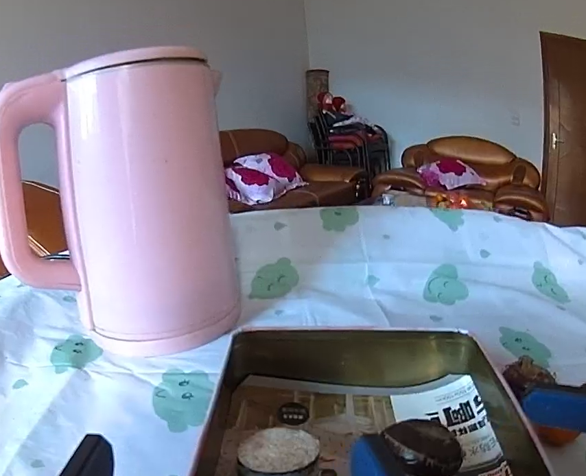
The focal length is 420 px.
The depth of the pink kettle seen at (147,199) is 11.1 in.
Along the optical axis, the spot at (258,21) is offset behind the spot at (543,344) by 137.3 in.
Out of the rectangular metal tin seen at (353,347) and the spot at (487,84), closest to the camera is the rectangular metal tin seen at (353,347).
